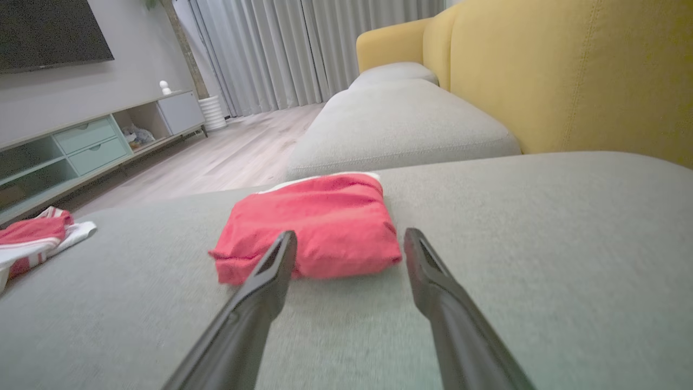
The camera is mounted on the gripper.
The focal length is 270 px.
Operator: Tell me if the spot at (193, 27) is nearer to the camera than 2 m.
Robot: No.
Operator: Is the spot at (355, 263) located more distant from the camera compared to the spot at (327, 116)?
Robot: No.
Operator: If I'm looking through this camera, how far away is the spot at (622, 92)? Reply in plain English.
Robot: It's 0.42 m away.
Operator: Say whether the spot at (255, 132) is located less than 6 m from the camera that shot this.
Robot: Yes.
